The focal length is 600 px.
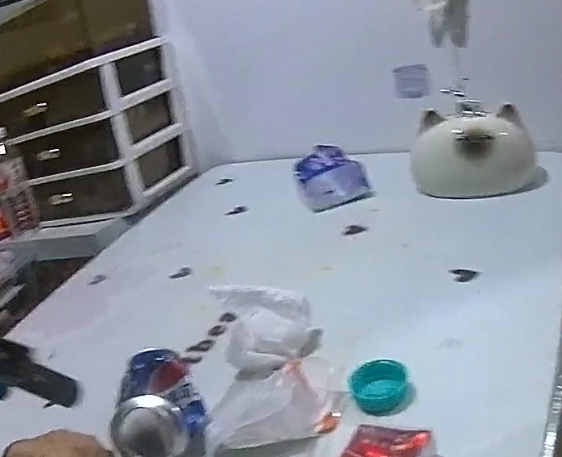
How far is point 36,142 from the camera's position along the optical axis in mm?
1095

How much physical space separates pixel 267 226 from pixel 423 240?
0.245 meters

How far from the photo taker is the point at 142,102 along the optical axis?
1.102m

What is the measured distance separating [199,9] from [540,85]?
638 millimetres

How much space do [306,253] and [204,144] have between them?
0.563 meters

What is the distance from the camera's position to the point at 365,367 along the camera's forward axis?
48.3 centimetres

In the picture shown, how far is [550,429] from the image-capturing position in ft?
1.254

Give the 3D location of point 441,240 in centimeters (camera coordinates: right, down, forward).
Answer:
(19.1, 1.2, 69.9)

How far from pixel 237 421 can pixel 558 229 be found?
45.1cm

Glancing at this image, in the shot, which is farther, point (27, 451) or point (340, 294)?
point (340, 294)

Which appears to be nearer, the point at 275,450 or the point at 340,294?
the point at 275,450

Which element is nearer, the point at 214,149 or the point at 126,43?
the point at 126,43

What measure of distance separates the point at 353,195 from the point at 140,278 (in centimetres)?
32.3

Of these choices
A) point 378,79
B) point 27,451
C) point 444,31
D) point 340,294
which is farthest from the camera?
point 378,79

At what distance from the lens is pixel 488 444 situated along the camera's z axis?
1.267ft

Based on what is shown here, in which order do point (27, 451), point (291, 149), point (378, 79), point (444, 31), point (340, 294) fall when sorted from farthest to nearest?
point (291, 149)
point (378, 79)
point (444, 31)
point (340, 294)
point (27, 451)

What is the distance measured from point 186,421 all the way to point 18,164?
861mm

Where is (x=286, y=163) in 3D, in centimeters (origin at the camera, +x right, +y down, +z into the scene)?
(0.7, -12.3, 113.0)

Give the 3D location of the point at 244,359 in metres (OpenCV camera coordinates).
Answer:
(-0.034, 0.116, 0.532)

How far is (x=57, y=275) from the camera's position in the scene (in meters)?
1.095

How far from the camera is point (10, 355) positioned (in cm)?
32.7

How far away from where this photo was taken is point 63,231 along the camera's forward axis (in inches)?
43.06

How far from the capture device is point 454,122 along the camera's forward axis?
2.583 feet
